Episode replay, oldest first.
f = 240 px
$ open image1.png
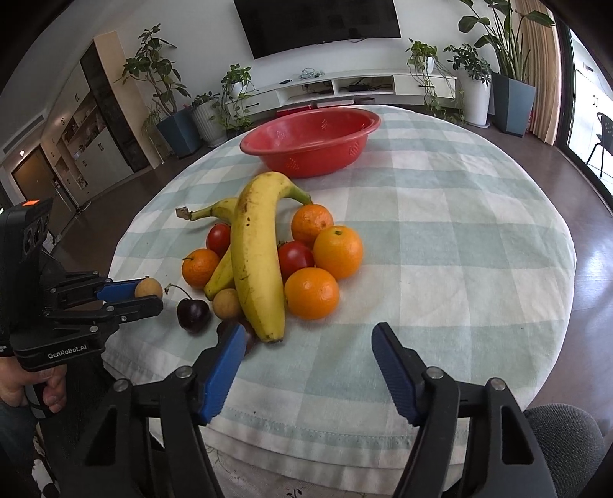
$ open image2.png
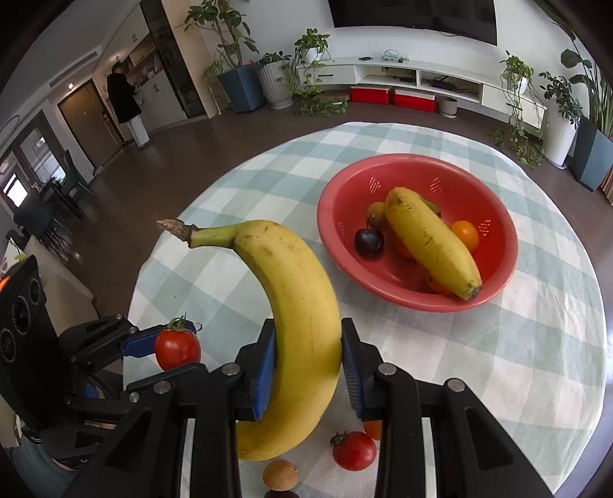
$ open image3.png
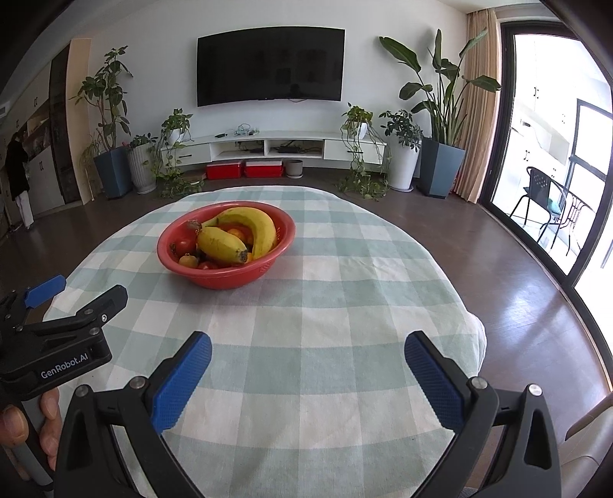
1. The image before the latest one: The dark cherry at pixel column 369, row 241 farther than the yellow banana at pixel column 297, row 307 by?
0.119 m farther.
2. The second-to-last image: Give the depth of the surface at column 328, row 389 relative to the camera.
I'd say 0.096 m.
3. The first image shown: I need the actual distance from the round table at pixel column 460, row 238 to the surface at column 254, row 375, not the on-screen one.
Best guess: 0.199 m.
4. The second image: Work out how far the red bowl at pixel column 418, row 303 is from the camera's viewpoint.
It's roughly 0.140 m from the lens.
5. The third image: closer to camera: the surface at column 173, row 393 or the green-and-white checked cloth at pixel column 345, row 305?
That's the surface at column 173, row 393.
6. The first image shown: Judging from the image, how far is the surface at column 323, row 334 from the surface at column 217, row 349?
approx 0.082 m
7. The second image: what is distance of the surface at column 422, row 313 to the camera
Its depth is about 0.188 m.
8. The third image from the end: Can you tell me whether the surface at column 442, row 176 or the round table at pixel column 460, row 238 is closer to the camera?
Pretty sure it's the round table at pixel column 460, row 238.
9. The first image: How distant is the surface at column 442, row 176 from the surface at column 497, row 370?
Around 0.222 m.
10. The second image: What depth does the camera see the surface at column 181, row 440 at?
The camera is 0.052 m from the surface at column 181, row 440.
